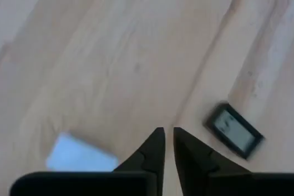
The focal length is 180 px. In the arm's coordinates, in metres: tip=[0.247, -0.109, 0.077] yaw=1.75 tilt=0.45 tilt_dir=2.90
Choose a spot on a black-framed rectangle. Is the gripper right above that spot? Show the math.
Black-framed rectangle: at (234, 129)
Spot straight below the gripper: (144, 123)
Offset right in the image ~ 0.095 m
Offset up in the image ~ -0.006 m
Image right, in the arm's axes = (cos(yaw), sin(yaw)) = (cos(1.75), sin(1.75)) = (-0.178, 0.984)
Image up, in the arm's axes = (-sin(yaw), cos(yaw)) = (-0.984, -0.178)
Move = offset right * image right + offset up * image up = 0.095 * (-0.178, 0.984) + (-0.006) * (-0.984, -0.178) = (-0.011, 0.095) m
Target = tip + move = (0.247, -0.109) + (-0.011, 0.095) = (0.236, -0.014) m
Distance to move = sqrt((-0.011)**2 + 0.095**2) = 0.096 m
Lined up (within 0.02 m)? 0.096 >= 0.02, so no
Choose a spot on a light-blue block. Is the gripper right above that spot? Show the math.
Light-blue block: at (79, 155)
Spot straight below the gripper: (144, 123)
Offset right in the image ~ -0.065 m
Offset up in the image ~ -0.027 m
Image right, in the arm's axes = (cos(yaw), sin(yaw)) = (cos(1.75), sin(1.75)) = (-0.178, 0.984)
Image up, in the arm's axes = (-sin(yaw), cos(yaw)) = (-0.984, -0.178)
Move = offset right * image right + offset up * image up = -0.065 * (-0.178, 0.984) + (-0.027) * (-0.984, -0.178) = (0.038, -0.059) m
Target = tip + move = (0.247, -0.109) + (0.038, -0.059) = (0.285, -0.168) m
Distance to move = sqrt(0.038**2 + (-0.059)**2) = 0.070 m
Lined up (within 0.02 m)? 0.070 >= 0.02, so no
